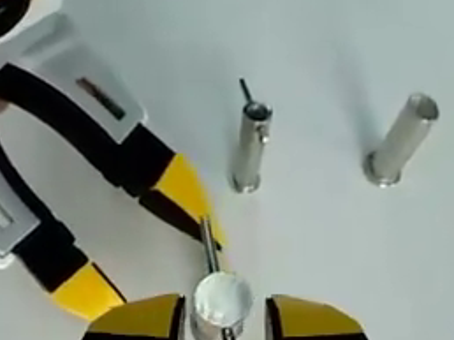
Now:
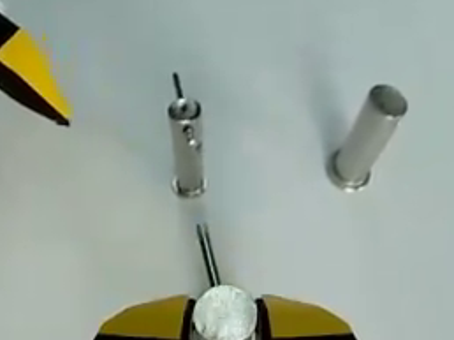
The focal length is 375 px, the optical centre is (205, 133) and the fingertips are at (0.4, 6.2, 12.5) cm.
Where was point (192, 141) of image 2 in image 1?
[264, 140]
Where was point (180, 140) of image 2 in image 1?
[249, 137]
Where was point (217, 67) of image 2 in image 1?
[249, 66]
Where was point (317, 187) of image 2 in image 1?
[355, 183]
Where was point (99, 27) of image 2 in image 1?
[139, 32]
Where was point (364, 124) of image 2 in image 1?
[401, 127]
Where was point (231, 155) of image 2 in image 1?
[278, 154]
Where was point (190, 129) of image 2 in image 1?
[263, 129]
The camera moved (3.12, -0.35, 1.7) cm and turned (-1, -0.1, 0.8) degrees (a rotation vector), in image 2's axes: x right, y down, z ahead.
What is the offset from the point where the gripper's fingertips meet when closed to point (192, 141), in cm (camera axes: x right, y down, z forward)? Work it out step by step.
In image 1: (264, 140)
Lens distortion: small
With the camera's turn undone = (264, 140) rotated by (1, 0.1, -0.8) degrees = (265, 133)
Shift in x = 265 - 192 = 73 px
Pixels from centre = 265 - 205 = 60 px
Depth = (focal length * move right - pixels from centre * move ahead) / shift = (375 * 3.12 - 60 * 1.7) / 73 = (1170 - 102) / 73 = 1068 / 73 = 14.6 cm
Right of the camera = (x - centre x) * depth / focal length = (192 - 205) * 14.6 / 375 = -0.5 cm
Down from the camera = (y - centre y) * depth / focal length = (141 - 133) * 14.6 / 375 = 0.3 cm
From the fingertips = (right, down, depth) - fingertips = (-0.5, 0.3, 14.6) - (0.4, 6.2, 12.5) = (-0.9, -5.9, 2.1) cm
Between the fingers? no
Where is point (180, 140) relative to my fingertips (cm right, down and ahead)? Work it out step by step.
In image 1: (249, 137)
Lens distortion: small
With the camera's turn undone = (249, 137) rotated by (1, 0.1, -0.8) degrees = (250, 130)
Shift in x = 250 - 180 = 70 px
Pixels from centre = 250 - 205 = 45 px
Depth = (focal length * move right - pixels from centre * move ahead) / shift = (375 * 3.12 - 45 * 1.7) / 70 = (1170 - 76.5) / 70 = 1093.5 / 70 = 15.6 cm
Right of the camera = (x - centre x) * depth / focal length = (180 - 205) * 15.6 / 375 = -1.0 cm
Down from the camera = (y - centre y) * depth / focal length = (140 - 133) * 15.6 / 375 = 0.3 cm
From the fingertips = (right, down, depth) - fingertips = (-1.0, 0.3, 15.6) - (0.4, 6.2, 12.5) = (-1.4, -5.9, 3.1) cm
Between the fingers? no
